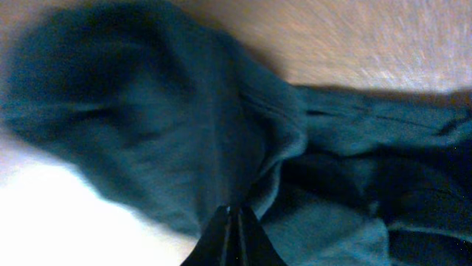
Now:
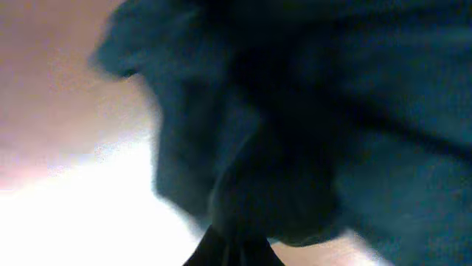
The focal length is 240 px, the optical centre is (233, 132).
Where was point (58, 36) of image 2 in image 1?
out of view
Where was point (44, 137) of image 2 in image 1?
out of view
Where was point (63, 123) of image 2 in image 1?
out of view
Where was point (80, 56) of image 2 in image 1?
out of view
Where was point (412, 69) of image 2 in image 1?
out of view
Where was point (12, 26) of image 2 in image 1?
out of view
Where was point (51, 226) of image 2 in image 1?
out of view
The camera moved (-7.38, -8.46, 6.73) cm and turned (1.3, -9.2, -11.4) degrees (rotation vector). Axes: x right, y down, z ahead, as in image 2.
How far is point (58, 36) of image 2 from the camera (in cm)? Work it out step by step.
In image 1: out of view, so can't triangulate
Estimated depth: about 19.4 cm
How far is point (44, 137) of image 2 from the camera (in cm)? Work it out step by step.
In image 1: out of view, so can't triangulate
Estimated depth: about 23.1 cm
